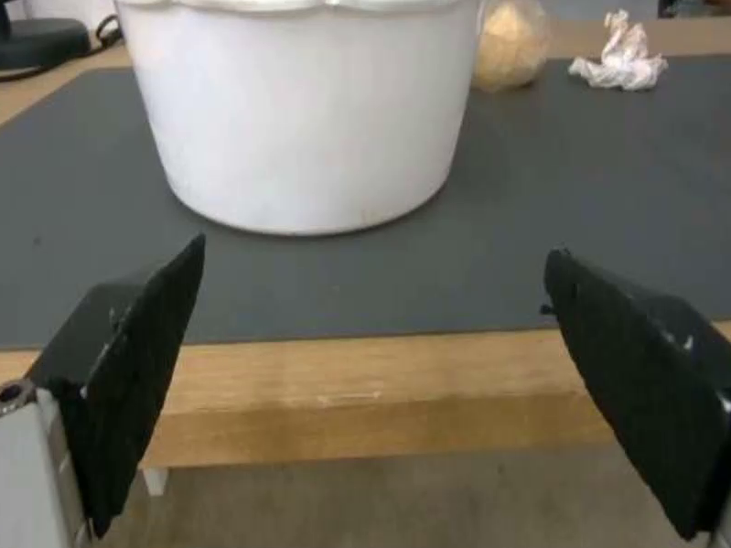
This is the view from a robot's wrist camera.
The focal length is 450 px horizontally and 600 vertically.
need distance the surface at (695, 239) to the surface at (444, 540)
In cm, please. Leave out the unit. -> 85.7
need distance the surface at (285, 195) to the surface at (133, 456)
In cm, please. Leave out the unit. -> 13.9
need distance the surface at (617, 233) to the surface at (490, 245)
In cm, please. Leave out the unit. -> 7.1
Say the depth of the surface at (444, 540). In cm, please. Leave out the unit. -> 97.5
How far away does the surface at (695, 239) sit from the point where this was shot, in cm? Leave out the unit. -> 24.2
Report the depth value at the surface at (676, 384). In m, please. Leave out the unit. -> 0.086
